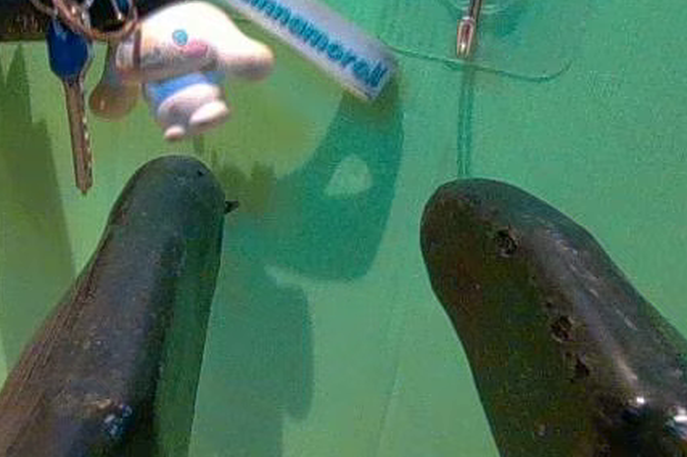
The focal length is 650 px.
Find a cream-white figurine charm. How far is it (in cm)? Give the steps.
Location: (182, 50)
Endpoints: (132, 34), (224, 120)
Span in pixels = √((224 - 132)² + (120 - 34)²) = 126 px
Physical span ≈ 3.3 cm
Depth = focal length × physical span / span in pixels = 650 × 3.3 / 126 = 17.0 cm
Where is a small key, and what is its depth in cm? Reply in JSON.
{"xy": [68, 50], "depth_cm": 16.6}
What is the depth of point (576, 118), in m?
0.164
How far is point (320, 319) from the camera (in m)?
0.217
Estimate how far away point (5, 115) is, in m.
0.266
